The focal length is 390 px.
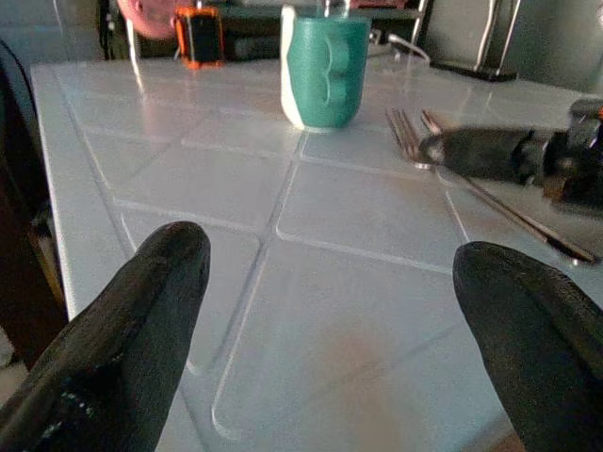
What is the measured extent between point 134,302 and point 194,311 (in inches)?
1.07

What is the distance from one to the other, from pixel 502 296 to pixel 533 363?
0.015m

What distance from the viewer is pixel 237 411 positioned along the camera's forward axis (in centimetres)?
12.0

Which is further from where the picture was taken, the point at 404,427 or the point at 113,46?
the point at 113,46

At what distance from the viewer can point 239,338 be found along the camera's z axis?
0.145m

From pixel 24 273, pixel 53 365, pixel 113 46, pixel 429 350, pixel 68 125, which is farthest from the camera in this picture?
pixel 113 46

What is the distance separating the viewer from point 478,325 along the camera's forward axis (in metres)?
0.089

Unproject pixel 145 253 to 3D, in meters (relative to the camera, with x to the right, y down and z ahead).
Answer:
(-0.034, 0.007, 0.081)

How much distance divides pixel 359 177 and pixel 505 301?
0.202 meters

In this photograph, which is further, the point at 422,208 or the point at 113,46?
the point at 113,46

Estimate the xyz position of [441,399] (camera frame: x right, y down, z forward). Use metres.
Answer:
(0.045, 0.059, 0.126)

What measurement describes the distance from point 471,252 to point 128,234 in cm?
17.2

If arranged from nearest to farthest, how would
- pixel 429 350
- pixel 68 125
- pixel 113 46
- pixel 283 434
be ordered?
pixel 283 434
pixel 429 350
pixel 68 125
pixel 113 46

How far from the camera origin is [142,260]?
3.07 inches

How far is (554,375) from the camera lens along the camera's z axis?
0.065 metres

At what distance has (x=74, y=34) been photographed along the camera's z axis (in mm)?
894

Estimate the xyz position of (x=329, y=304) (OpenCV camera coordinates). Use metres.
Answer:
(0.010, 0.035, 0.163)

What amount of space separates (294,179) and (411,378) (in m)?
0.166

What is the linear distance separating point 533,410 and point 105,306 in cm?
7.9

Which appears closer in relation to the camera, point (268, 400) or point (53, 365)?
point (53, 365)

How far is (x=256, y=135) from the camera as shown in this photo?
343 millimetres

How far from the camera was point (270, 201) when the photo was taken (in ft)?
0.789

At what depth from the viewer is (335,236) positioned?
209mm
